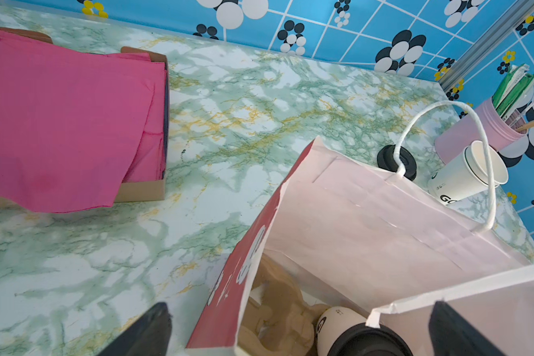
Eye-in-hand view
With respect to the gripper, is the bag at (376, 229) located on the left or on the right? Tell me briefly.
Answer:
Going by the photo, right.
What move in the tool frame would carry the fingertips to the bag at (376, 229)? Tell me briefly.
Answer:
It's 6.8 cm right, 6.2 cm down and 11.7 cm forward.
